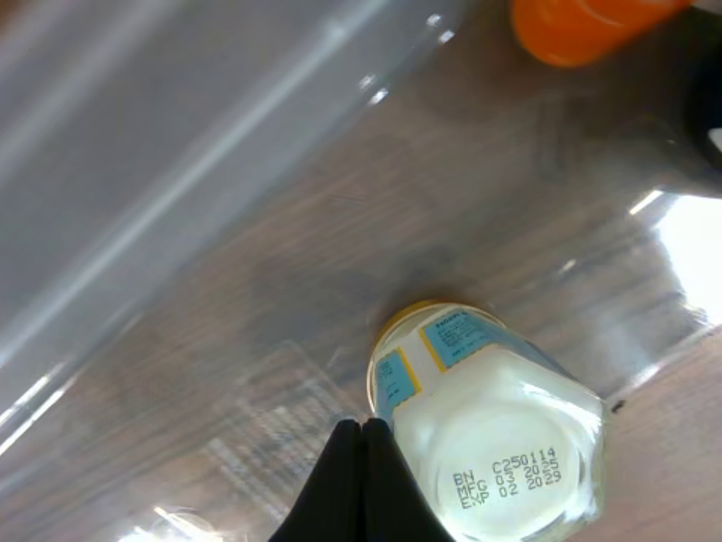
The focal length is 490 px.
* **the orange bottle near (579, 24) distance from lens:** 0.101m.
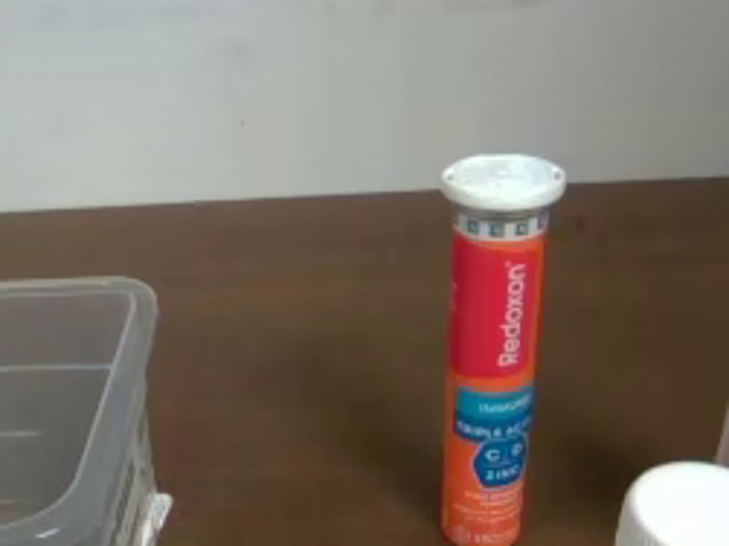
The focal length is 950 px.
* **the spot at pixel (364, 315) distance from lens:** 0.491m.
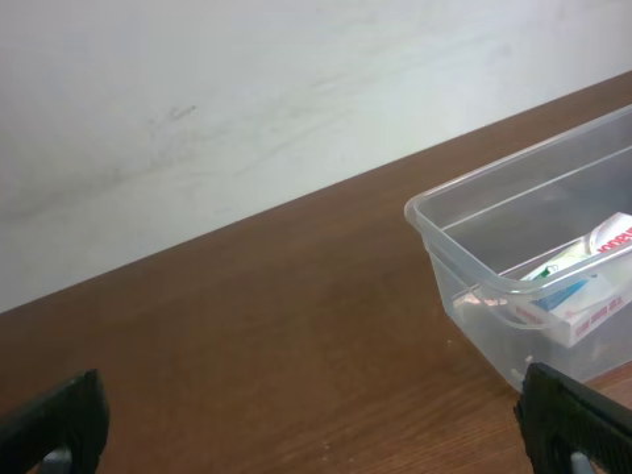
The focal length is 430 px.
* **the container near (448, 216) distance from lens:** 0.320m.
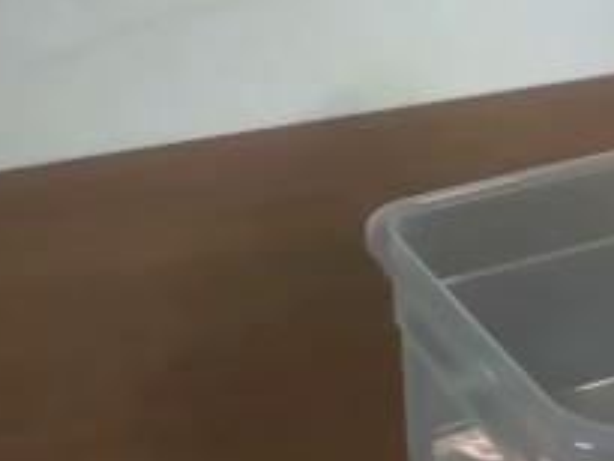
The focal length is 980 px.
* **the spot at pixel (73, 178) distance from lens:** 0.593m.
